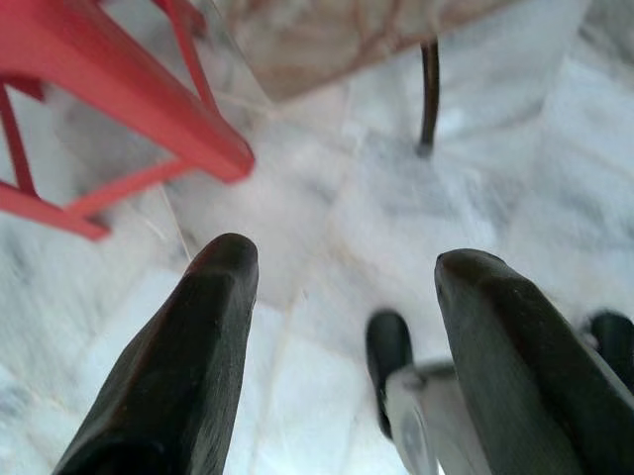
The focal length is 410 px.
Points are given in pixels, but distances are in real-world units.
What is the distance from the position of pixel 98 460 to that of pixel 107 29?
15.89 inches

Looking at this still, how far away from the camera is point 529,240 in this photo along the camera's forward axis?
0.62m

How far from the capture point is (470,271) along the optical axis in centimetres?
8.6

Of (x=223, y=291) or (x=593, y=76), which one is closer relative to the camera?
(x=223, y=291)

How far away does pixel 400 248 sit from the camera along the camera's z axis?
639 mm

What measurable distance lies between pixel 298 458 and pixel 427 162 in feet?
1.68

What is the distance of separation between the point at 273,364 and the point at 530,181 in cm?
49.8

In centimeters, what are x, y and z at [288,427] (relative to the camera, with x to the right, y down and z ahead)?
(-5.2, 30.3, 63.6)

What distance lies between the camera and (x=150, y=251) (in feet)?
2.29

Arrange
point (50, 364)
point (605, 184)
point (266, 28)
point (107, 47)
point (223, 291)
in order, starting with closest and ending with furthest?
point (223, 291) → point (266, 28) → point (107, 47) → point (605, 184) → point (50, 364)

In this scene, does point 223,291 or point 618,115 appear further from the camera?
point 618,115

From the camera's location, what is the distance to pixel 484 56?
64.5cm

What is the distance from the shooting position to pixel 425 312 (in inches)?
24.69

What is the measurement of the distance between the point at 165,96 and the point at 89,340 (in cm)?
48.5

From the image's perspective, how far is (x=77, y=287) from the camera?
2.334 feet

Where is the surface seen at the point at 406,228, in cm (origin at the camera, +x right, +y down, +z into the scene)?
(13.5, -1.5, 64.0)

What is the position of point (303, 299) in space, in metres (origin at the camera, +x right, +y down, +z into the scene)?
(-0.029, 0.100, 0.652)

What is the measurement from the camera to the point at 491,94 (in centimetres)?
63.9

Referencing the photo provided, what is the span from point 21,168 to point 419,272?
637 mm

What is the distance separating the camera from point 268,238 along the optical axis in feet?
2.19

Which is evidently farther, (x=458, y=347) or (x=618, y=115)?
(x=618, y=115)

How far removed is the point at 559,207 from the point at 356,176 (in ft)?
1.04

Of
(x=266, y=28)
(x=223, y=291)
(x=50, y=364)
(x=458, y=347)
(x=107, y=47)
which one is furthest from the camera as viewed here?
(x=50, y=364)
